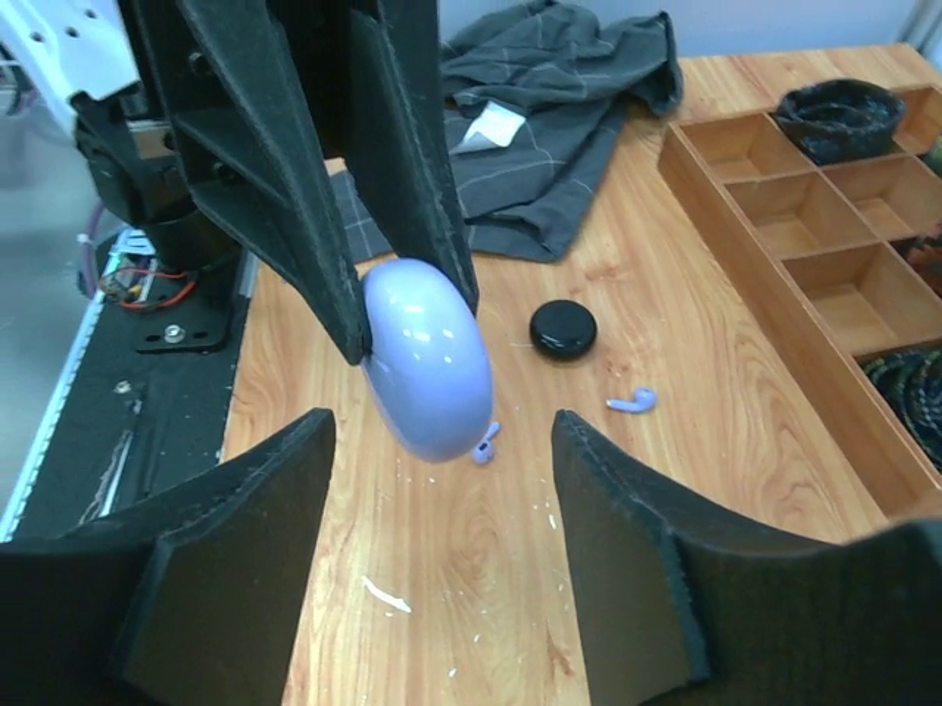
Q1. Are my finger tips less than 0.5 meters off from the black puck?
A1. Yes

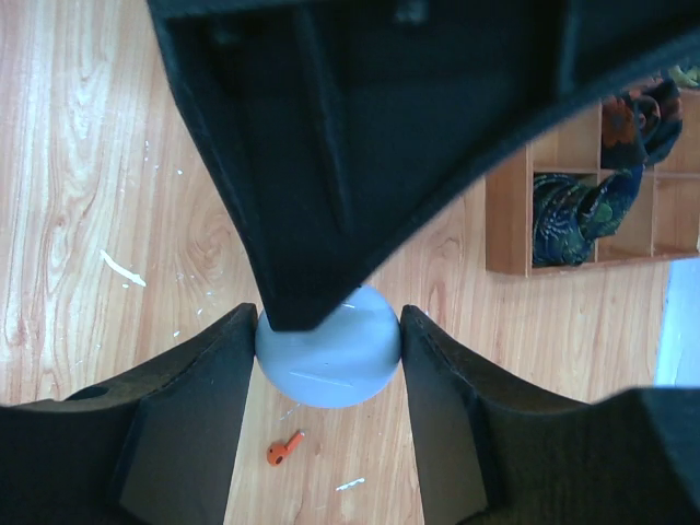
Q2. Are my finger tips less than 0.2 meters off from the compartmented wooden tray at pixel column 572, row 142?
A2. No

